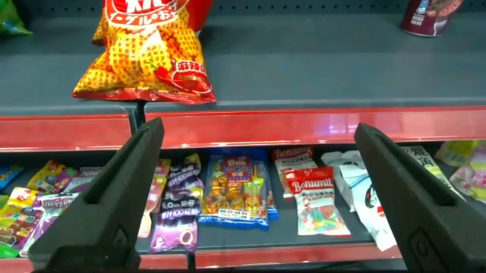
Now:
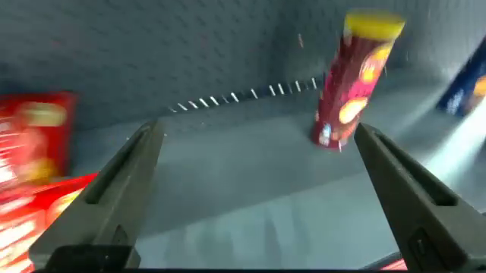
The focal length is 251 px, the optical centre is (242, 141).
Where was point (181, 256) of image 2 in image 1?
[265, 63]
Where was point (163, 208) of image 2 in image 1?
[254, 42]
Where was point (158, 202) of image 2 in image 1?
[251, 40]
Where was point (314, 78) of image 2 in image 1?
out of view
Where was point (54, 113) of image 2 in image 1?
out of view
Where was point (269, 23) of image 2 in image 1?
out of view
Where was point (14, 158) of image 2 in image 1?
out of view
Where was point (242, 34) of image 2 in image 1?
out of view
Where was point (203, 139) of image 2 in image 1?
[294, 18]
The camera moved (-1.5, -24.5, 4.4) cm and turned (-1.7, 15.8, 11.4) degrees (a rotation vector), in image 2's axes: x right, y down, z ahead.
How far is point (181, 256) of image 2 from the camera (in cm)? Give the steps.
In image 1: (265, 63)
Lens distortion: small
With the camera's turn undone = (265, 63) rotated by (1.7, -15.8, -11.4) degrees = (178, 57)
Shift in y = 57 - 256 = -199 px
Pixels from centre = 57 - 141 = -84 px
Depth = (focal length · move down - pixels from centre · move ahead) / shift = (251 · (-24.5) - (-84) · 4.4) / (-199) = (-6149.5 - (-369.6)) / (-199) = -5779.9 / (-199) = 29.0 cm
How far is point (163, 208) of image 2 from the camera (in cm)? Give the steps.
In image 1: (254, 42)
Lens distortion: small
With the camera's turn undone = (254, 42) rotated by (1.7, -15.8, -11.4) degrees = (162, 36)
Shift in y = 36 - 208 = -172 px
Pixels from centre = 36 - 141 = -105 px
Depth = (focal length · move down - pixels from centre · move ahead) / shift = (251 · (-24.5) - (-105) · 4.4) / (-172) = (-6149.5 - (-462)) / (-172) = -5687.5 / (-172) = 33.1 cm
